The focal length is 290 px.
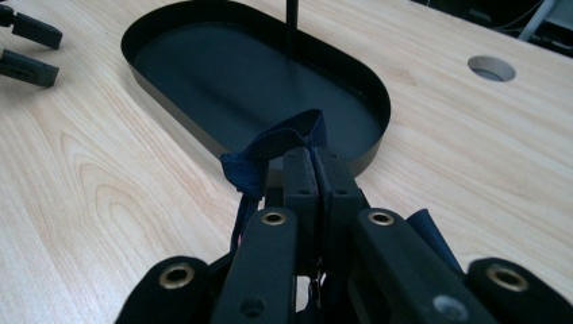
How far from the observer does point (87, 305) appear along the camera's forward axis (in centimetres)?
17.1

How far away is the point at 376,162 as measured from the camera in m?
0.240

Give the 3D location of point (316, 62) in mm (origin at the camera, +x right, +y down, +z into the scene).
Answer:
(34, -107, 312)

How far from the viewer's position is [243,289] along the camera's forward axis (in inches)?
2.05

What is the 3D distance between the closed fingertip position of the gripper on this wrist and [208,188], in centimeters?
13.0

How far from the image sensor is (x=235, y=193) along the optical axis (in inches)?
8.67

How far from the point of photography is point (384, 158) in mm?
242

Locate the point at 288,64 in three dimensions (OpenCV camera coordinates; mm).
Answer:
(4, -107, 318)

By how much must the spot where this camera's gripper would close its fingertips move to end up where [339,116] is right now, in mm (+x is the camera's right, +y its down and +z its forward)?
(41, -51, 157)

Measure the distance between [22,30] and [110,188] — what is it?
0.237 meters

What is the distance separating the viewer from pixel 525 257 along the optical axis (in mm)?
193

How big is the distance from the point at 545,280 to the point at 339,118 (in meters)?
0.183

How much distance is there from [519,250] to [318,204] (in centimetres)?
19.2

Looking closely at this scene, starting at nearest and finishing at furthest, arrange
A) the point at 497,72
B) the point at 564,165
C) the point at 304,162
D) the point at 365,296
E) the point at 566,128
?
the point at 365,296, the point at 304,162, the point at 564,165, the point at 566,128, the point at 497,72

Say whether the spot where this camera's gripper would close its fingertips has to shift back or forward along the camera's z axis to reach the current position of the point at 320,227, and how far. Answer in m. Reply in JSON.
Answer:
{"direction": "back", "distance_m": 0.028}

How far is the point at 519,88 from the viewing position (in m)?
0.302

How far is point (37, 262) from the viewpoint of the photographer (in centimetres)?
18.7

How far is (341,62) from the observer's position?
11.31 inches

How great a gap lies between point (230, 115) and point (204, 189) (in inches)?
3.17

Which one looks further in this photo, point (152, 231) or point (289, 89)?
point (289, 89)

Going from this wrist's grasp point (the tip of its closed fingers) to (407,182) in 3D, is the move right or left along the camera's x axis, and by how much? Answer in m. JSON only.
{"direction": "right", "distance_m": 0.086}

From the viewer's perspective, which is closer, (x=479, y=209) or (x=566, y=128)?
(x=479, y=209)

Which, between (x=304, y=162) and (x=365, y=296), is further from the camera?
(x=304, y=162)

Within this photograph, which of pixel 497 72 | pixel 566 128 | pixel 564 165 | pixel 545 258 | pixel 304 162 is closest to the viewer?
pixel 304 162

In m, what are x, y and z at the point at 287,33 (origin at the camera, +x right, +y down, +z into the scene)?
(0.002, -0.133, 0.298)

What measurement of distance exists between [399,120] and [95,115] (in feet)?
0.924

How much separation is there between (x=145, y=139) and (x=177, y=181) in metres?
0.058
